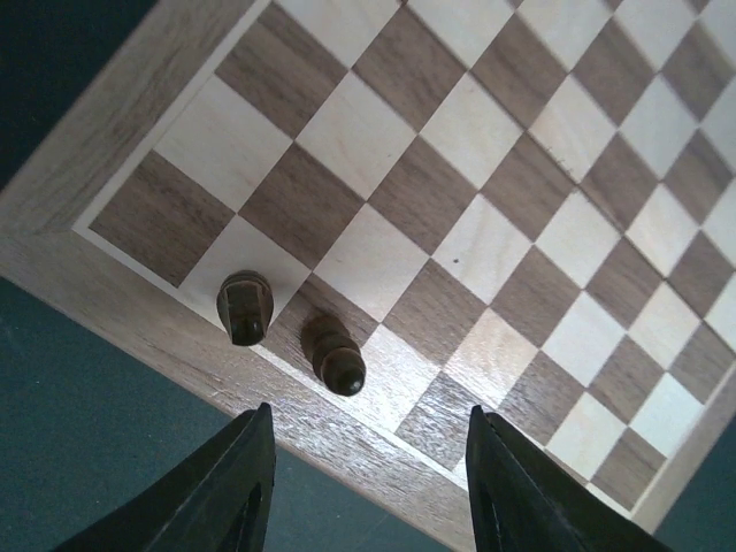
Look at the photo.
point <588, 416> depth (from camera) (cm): 19.0
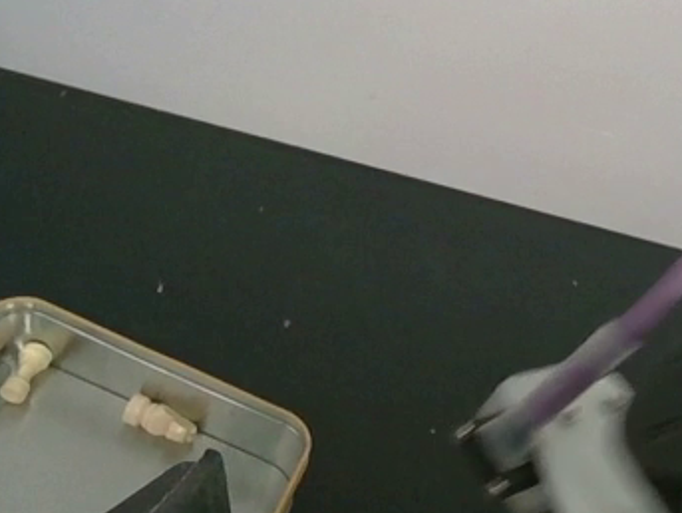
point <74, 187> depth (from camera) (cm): 58.6
